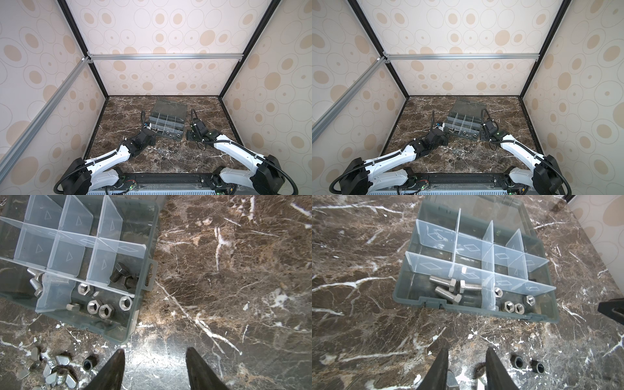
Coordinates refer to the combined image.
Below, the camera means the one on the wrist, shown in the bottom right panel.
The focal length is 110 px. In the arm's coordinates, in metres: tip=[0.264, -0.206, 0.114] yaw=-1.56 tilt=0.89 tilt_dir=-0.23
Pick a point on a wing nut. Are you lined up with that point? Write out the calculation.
Wing nut: pixel (478, 370)
Spot straight below the gripper: (448, 347)
Offset right in the picture ≈ 0.056 m
Offset up in the picture ≈ -0.036 m
Picture right, in the arm's axes = (cos(yaw), sin(yaw)) = (cos(-1.56), sin(-1.56)) = (0.011, -1.000)
Picture up, in the arm's axes = (-sin(yaw), cos(yaw)) = (1.000, 0.011)
Move = offset right × picture right + offset up × picture up = 0.056 × (0.011, -1.000) + (-0.036) × (1.000, 0.011) = (-0.035, -0.056) m
Target = tip + move = (0.264, -0.206) + (-0.035, -0.056) = (0.229, -0.262) m
Distance to move = √((-0.035)² + (-0.056)²) = 0.066 m
Lined up (within 0.02 m)? 0.066 ≥ 0.02, so no
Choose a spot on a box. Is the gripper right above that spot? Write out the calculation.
Box: pixel (464, 310)
Spot straight below the gripper: (448, 347)
Offset right in the picture ≈ 0.016 m
Offset up in the picture ≈ 0.052 m
Picture right, in the arm's axes = (cos(yaw), sin(yaw)) = (cos(-1.56), sin(-1.56)) = (0.011, -1.000)
Picture up, in the arm's axes = (-sin(yaw), cos(yaw)) = (1.000, 0.011)
Move = offset right × picture right + offset up × picture up = 0.016 × (0.011, -1.000) + 0.052 × (1.000, 0.011) = (0.052, -0.015) m
Target = tip + move = (0.264, -0.206) + (0.052, -0.015) = (0.316, -0.221) m
Distance to move = √(0.052² + (-0.015)²) = 0.054 m
Lined up (within 0.02 m)? 0.054 ≥ 0.02, so no
